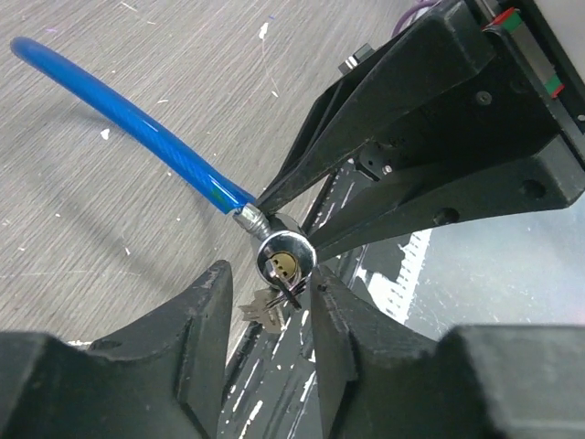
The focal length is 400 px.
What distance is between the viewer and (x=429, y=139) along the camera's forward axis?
167mm

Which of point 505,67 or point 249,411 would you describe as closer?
point 505,67

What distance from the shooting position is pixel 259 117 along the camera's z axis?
41.0 centimetres

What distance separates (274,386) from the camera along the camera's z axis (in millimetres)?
316

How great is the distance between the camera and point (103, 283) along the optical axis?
0.288m

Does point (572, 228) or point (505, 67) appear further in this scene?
point (572, 228)

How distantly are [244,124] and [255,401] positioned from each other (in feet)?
0.841

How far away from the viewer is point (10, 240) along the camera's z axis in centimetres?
27.1

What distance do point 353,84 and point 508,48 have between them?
7.1cm

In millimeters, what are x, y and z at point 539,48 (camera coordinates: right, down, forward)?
(73, -51, 119)

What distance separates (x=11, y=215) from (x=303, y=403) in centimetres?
26.6

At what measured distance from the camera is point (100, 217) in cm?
30.4

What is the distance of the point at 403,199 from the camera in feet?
0.527

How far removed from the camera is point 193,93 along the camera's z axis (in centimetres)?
38.5

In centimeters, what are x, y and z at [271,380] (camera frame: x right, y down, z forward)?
(-1.7, 13.0, 31.7)

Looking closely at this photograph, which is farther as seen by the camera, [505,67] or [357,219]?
[357,219]

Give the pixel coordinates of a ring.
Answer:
[263,311]

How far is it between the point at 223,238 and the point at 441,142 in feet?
0.730
